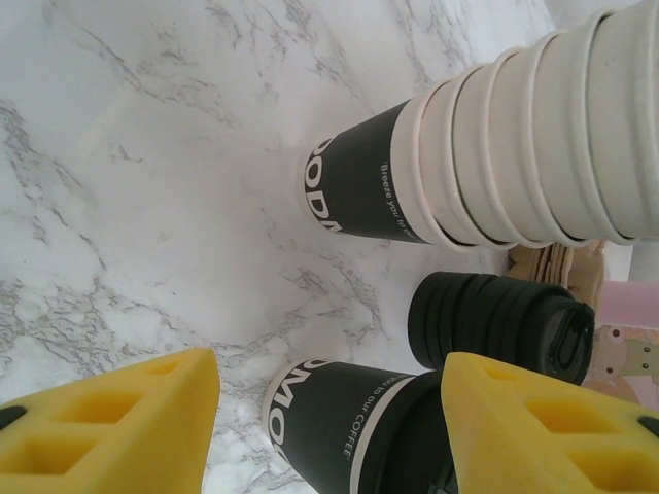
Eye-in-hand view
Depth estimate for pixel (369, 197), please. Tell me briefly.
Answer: Estimated at 209 mm.
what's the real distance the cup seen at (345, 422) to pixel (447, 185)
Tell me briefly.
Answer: Around 117 mm, point to point.
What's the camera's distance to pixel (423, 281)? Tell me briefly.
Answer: 353 mm, roughly.
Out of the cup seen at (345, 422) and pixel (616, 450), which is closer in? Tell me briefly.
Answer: Pixel (616, 450) is nearer.
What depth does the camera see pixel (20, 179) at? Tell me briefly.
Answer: I'd say 174 mm.
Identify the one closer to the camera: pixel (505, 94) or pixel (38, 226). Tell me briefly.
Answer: I'd say pixel (505, 94).
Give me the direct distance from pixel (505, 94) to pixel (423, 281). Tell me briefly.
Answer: That's roughly 223 mm.
